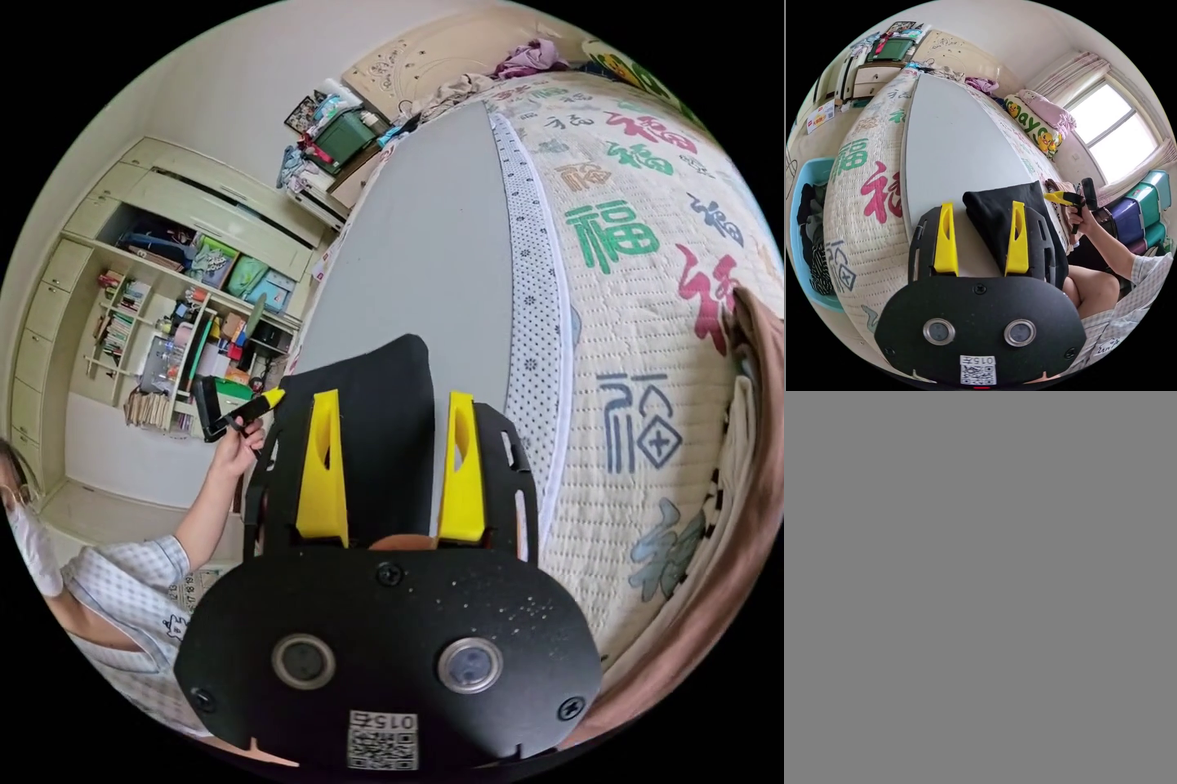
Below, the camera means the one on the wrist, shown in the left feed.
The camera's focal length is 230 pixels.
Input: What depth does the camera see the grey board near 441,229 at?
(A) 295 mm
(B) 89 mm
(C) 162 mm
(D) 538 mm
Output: (A)
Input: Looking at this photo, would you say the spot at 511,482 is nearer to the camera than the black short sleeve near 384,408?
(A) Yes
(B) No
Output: (A)
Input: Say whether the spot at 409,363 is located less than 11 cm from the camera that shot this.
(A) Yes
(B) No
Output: (B)
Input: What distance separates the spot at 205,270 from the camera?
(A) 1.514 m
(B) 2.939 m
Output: (A)
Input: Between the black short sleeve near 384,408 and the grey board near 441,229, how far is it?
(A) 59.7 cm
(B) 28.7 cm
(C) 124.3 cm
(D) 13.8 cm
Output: (B)
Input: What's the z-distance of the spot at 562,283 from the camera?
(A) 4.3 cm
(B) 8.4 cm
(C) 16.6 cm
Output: (C)
